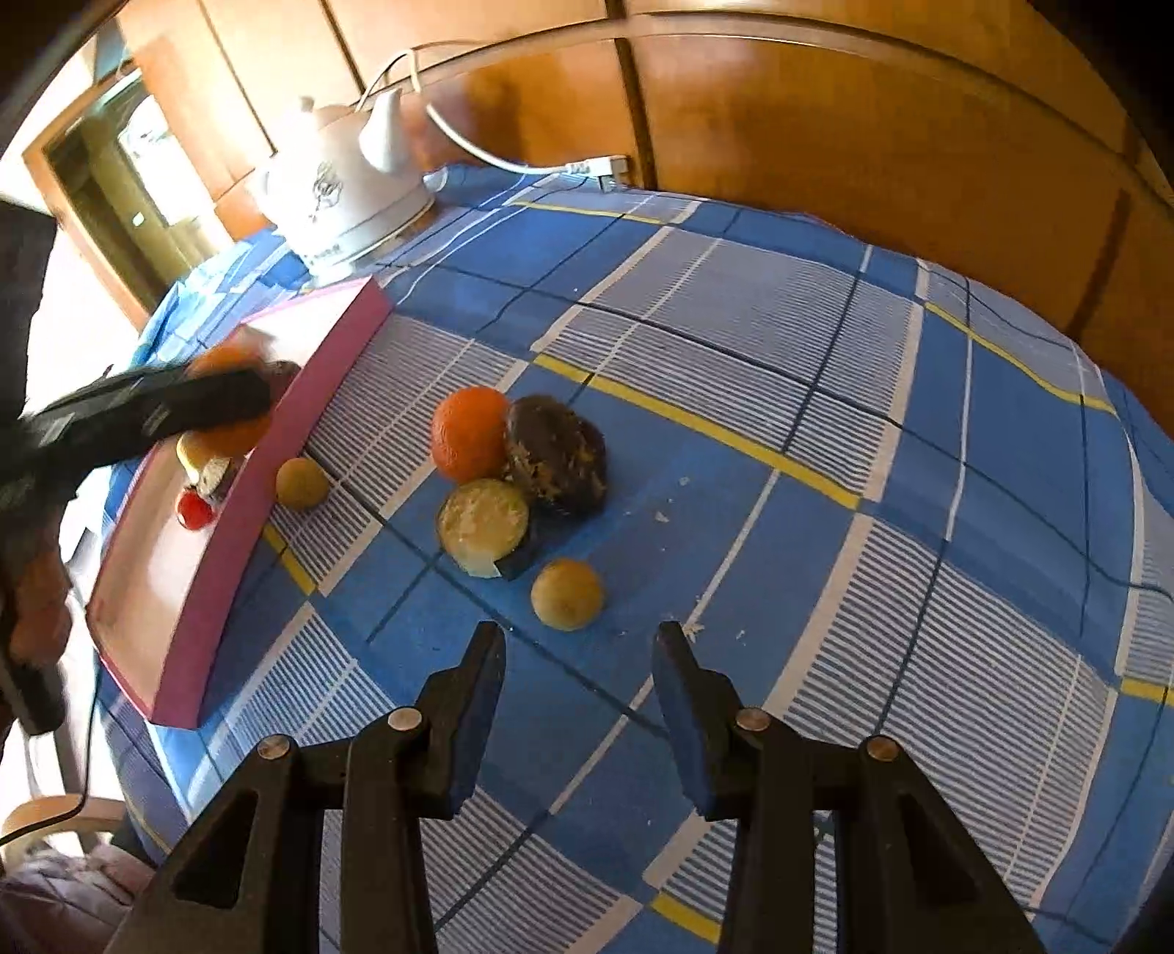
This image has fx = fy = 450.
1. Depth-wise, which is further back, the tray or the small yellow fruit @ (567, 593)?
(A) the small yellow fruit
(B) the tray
(B) the tray
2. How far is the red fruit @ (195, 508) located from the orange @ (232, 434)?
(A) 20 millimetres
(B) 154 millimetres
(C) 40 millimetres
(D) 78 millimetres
(B) 154 millimetres
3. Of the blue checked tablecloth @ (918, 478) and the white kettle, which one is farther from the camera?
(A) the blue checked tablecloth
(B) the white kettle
(B) the white kettle
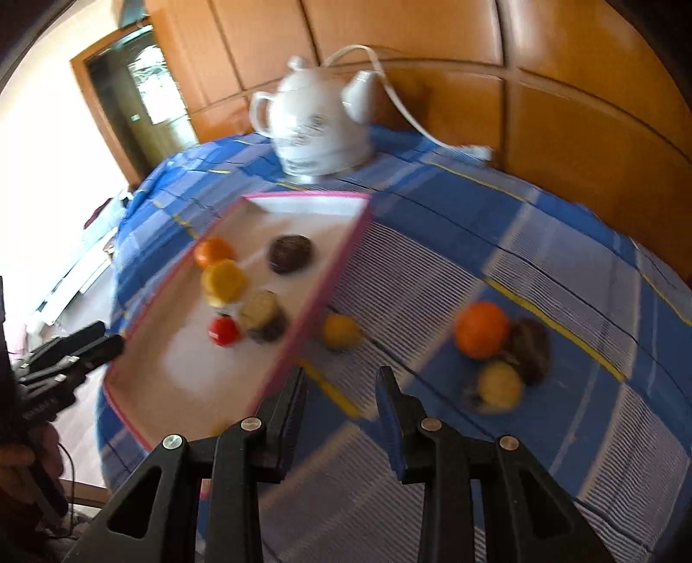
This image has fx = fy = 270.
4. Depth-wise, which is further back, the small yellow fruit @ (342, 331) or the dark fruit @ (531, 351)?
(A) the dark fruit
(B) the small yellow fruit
(B) the small yellow fruit
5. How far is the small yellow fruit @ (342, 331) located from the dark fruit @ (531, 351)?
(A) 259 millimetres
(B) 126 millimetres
(B) 126 millimetres
